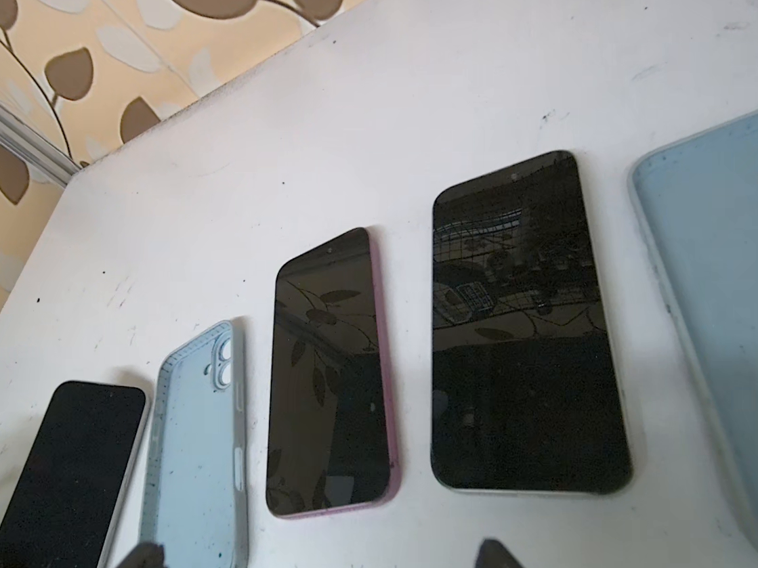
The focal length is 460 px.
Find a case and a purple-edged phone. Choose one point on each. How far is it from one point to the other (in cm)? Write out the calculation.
Case: pixel (194, 498), depth ≈ 26.4 cm
Purple-edged phone: pixel (333, 470), depth ≈ 21.3 cm
Offset in the image plane ≈ 8.5 cm
Depth offset = 26.4 - 21.3 = 5.1 cm
Straight-line distance = √(offset in the image plane² + depth offset²) = √(8.5² + 5.1²) = 9.9 cm
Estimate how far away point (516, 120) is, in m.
0.26
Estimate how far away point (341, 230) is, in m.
0.30
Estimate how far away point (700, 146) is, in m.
0.19
